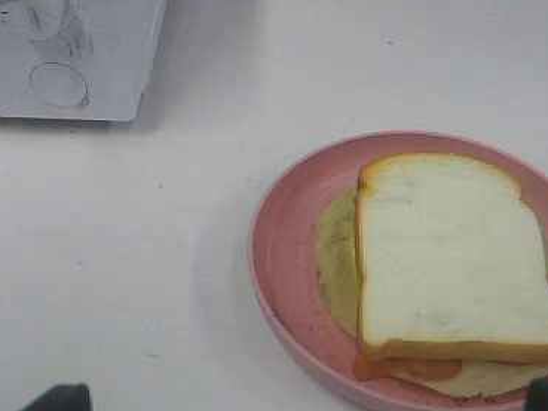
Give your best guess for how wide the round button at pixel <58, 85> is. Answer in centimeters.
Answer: approximately 3.6 centimeters
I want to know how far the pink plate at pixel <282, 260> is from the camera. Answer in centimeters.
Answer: approximately 45.0 centimeters
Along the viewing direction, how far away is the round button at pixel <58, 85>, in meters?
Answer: approximately 0.486 meters
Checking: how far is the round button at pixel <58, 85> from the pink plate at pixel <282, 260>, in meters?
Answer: approximately 0.189 meters
